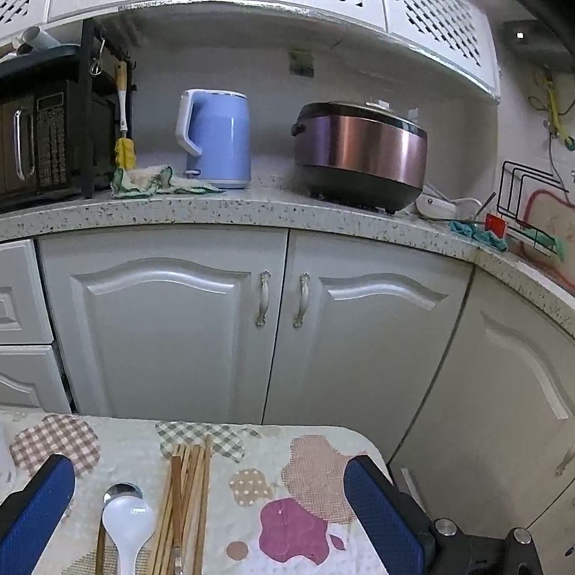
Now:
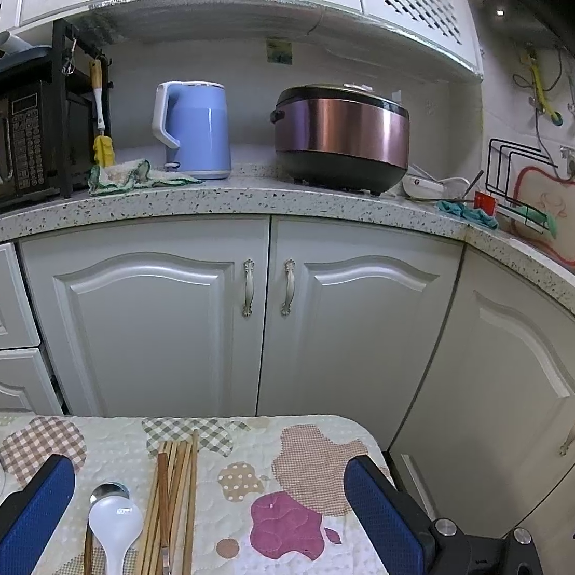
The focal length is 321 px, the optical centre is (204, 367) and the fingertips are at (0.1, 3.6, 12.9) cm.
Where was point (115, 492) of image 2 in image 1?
[129, 492]
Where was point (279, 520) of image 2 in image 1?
[287, 526]
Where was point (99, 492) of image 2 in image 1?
[114, 491]
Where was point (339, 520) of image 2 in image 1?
[344, 528]
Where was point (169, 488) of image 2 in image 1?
[182, 490]
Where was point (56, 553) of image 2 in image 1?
[67, 549]
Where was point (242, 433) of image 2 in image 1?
[254, 440]
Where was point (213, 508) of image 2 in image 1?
[224, 512]
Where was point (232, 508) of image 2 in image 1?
[242, 512]
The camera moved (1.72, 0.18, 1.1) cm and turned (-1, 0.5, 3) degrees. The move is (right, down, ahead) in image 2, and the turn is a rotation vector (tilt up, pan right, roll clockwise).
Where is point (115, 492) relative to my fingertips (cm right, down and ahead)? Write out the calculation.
Match in image 1: (129, 492)
Lens distortion: too large to triangulate
Depth ≈ 30.0 cm
Right of the camera ≈ -9.1 cm
Down from the camera ≈ 12.8 cm
From the fingertips = (right, down, depth) - fingertips = (-9.1, 12.8, 30.0) - (0.1, 3.6, 12.9) = (-9.2, 9.2, 17.1) cm
Between the fingers? no
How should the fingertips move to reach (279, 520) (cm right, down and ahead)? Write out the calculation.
Match in image 1: (287, 526)
Lens distortion: too large to triangulate
Depth ≈ 28.5 cm
Right of the camera ≈ 7.4 cm
Down from the camera ≈ 15.2 cm
From the fingertips = (right, down, depth) - fingertips = (7.4, 15.2, 28.5) - (0.1, 3.6, 12.9) = (7.3, 11.6, 15.6) cm
Between the fingers? no
